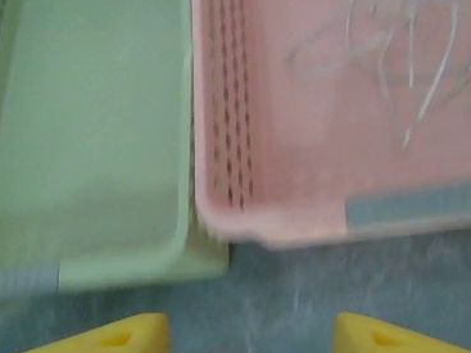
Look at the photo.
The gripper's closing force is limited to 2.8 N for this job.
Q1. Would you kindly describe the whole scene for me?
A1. A pale green plastic bin sits on the left and a pink one with a perforated side sits on the right, both resting on a dark grey surface. The pink one holds some thin, whitish, string-like strands, while the visible part of the green one looks empty. Two yellow gripper tips reach in from the bottom of the view.

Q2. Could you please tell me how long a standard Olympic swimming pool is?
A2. A standard Olympic swimming pool is 50 metres long.

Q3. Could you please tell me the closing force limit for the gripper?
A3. The closing force is limited to 2.8 N.

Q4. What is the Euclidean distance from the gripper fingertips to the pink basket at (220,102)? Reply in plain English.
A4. 0.180 meters.

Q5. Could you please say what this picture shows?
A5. It shows a green bin and a pink basket side by side on a grey surface, with two yellow gripper tips at the bottom edge.

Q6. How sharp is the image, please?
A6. Rather blurry and soft.

